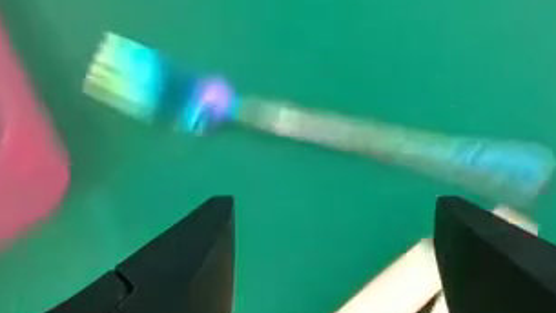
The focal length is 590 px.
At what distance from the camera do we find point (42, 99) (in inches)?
11.52

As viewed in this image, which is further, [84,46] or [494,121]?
[84,46]

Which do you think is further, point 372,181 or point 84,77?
point 84,77

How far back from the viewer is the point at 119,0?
1.006 ft

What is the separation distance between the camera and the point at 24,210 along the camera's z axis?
0.252m

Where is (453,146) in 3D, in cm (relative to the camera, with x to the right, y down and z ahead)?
(7.6, -0.5, 25.5)

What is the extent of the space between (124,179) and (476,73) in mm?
167

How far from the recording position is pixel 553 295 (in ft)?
0.226

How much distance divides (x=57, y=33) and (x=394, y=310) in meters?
0.216

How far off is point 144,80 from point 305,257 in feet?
0.374

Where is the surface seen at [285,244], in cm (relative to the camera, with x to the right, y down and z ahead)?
(0.3, 3.7, 25.1)

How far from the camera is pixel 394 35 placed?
0.278m

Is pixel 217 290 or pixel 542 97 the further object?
pixel 542 97

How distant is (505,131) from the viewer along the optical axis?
254 millimetres

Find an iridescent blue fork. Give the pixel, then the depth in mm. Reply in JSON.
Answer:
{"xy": [312, 122], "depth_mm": 268}

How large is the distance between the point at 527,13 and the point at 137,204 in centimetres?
20.1

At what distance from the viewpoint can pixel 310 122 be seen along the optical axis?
268 millimetres

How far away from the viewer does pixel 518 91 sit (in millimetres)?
260
